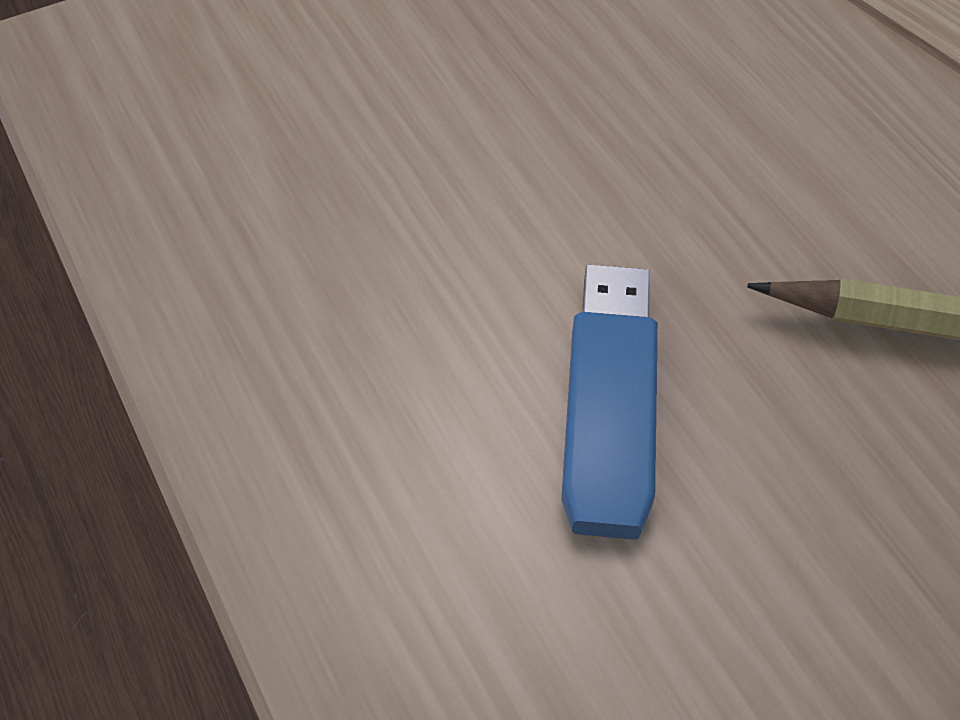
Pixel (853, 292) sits 0.21 m from the camera.
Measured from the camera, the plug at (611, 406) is 0.20 m away.
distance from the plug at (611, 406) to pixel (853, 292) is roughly 0.05 m
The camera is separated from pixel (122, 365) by 0.21 m.
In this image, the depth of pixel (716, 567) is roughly 0.19 m.
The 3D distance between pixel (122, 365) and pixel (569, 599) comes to 0.09 m.
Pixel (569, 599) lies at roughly 0.19 m from the camera.
